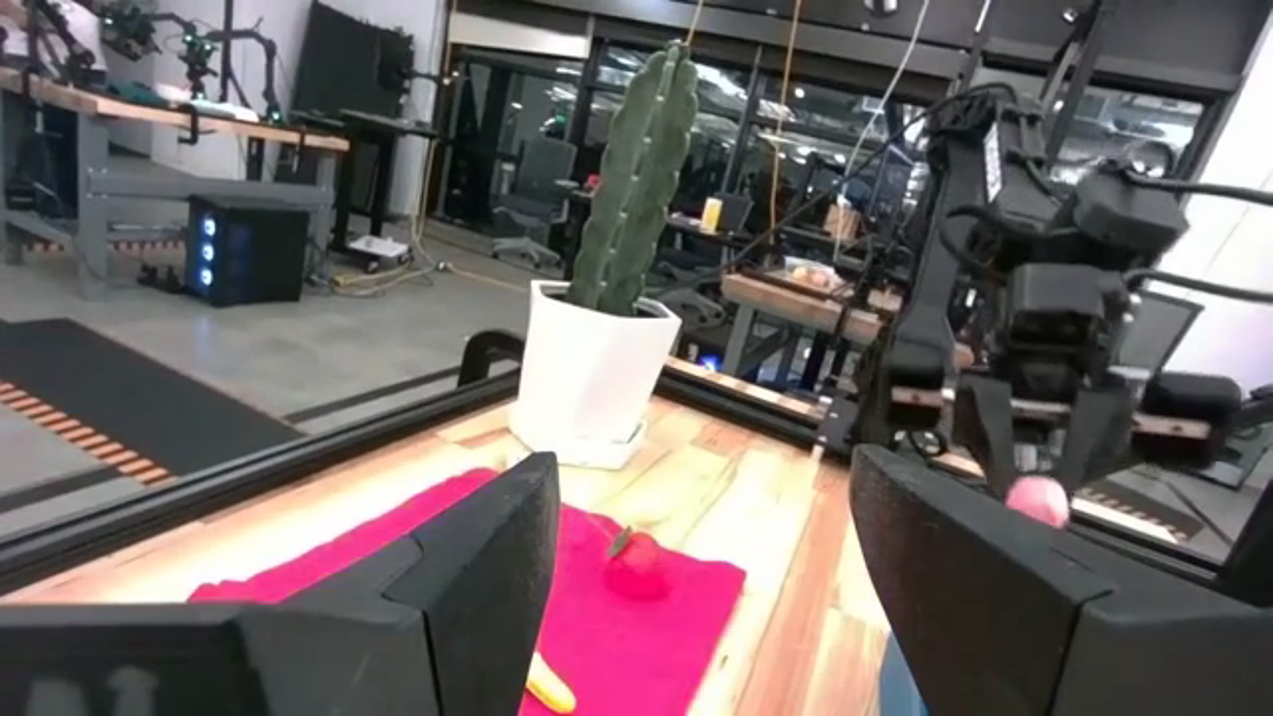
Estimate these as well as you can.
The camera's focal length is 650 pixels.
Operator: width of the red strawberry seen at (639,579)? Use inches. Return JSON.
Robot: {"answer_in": 1.5}
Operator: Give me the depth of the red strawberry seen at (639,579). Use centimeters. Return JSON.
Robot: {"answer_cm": 40.8}
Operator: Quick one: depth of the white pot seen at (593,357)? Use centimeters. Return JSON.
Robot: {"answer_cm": 54.1}
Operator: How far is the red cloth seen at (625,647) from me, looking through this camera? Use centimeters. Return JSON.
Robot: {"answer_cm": 37.1}
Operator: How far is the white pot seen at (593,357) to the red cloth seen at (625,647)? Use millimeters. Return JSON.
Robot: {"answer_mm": 242}
